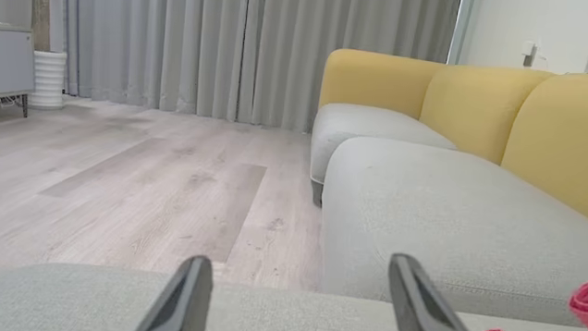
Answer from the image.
the surface at x=265, y=131 to the surface at x=266, y=147 straight line = 0.56 m
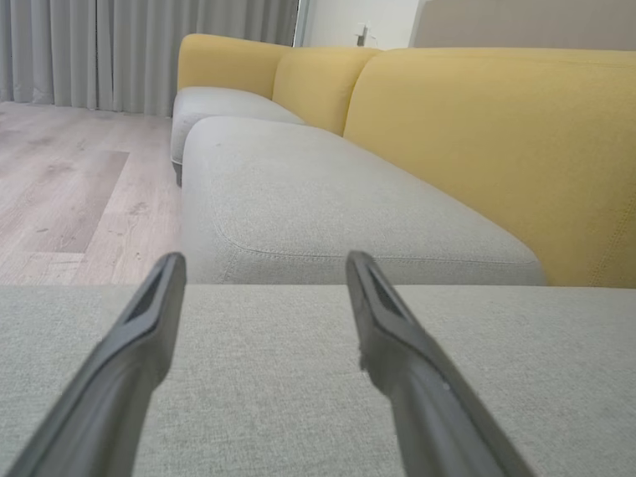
the surface at x=552, y=43 to the surface at x=261, y=98 straight line = 1.46 m
